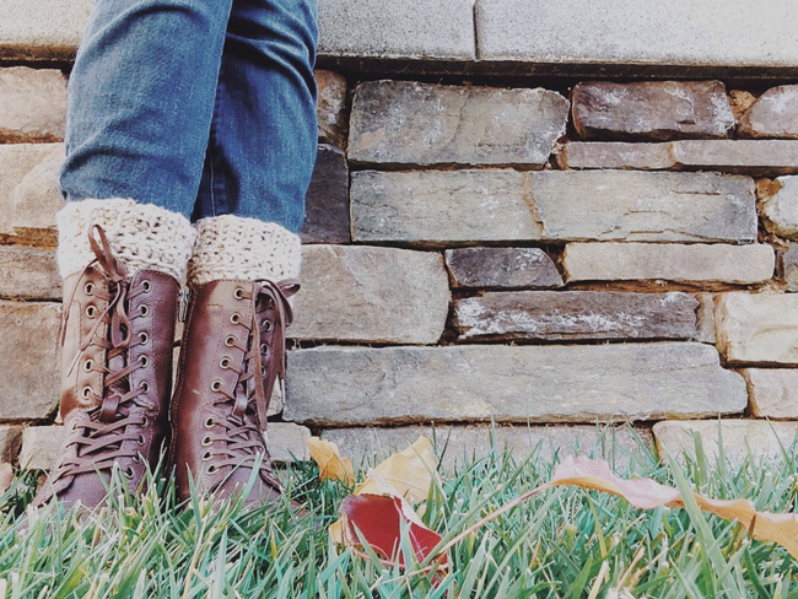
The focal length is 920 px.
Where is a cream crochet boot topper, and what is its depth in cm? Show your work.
Position in the image: (125, 236)
Edges: (58, 230), (193, 243)
Apparent span = √((193 - 58)² + (243 - 230)²) = 136 px
Actual span ≈ 11.9 cm
Distance from the camera = focal length · actual span / apparent span = 920 · 11.9 / 136 = 80.5 cm
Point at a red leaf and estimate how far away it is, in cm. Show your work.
Position in the image: (386, 525)
Edges: (340, 508), (435, 545)
Apparent span = √((435 - 340)² + (545 - 508)²) = 102 px
Actual span ≈ 7.0 cm
Distance from the camera = focal length · actual span / apparent span = 920 · 7.0 / 102 = 63.1 cm
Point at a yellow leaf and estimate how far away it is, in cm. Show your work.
Position in the image: (404, 474)
Edges: (355, 494), (435, 459)
Apparent span = √((435 - 355)² + (494 - 459)²) = 87 px
Actual span ≈ 7.2 cm
Distance from the camera = focal length · actual span / apparent span = 920 · 7.2 / 87 = 76.1 cm
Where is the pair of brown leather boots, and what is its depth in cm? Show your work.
Position in the image: (140, 381)
Edges: (42, 503), (260, 280)
Apparent span = √((260 - 42)² + (503 - 280)²) = 312 px
Actual span ≈ 27.6 cm
Distance from the camera = focal length · actual span / apparent span = 920 · 27.6 / 312 = 81.4 cm
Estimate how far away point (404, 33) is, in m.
1.124
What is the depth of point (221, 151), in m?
0.912
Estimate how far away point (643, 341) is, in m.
1.143
